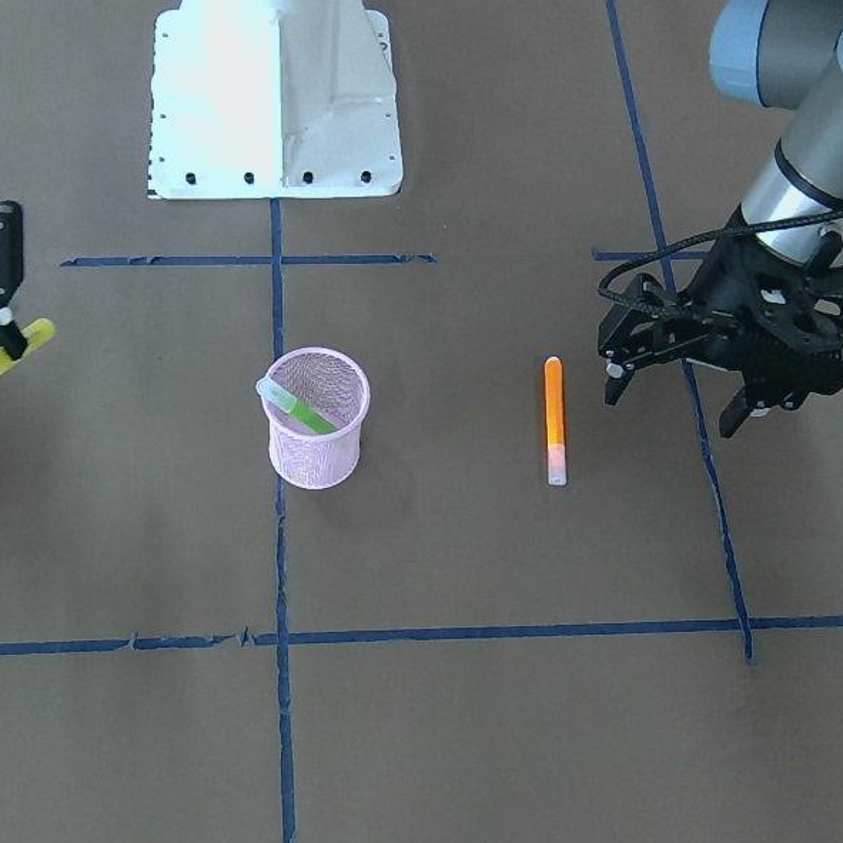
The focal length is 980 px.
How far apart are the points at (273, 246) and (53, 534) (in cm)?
37.2
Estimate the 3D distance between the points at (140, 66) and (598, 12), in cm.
53.8
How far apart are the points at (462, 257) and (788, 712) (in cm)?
53.1
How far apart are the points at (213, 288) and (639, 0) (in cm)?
65.1
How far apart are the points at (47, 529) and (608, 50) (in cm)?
83.2
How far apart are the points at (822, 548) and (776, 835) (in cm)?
26.3
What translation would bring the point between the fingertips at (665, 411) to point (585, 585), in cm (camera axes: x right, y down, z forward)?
-3.1, 13.9, 12.3
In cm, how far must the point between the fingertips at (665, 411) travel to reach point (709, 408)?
23.6
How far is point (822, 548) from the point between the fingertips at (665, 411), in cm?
26.0
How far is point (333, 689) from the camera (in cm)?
81.6
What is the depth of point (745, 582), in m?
0.876
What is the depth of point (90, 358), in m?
0.936
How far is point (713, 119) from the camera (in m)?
1.102
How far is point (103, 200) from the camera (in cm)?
101.4
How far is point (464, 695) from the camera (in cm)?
81.9
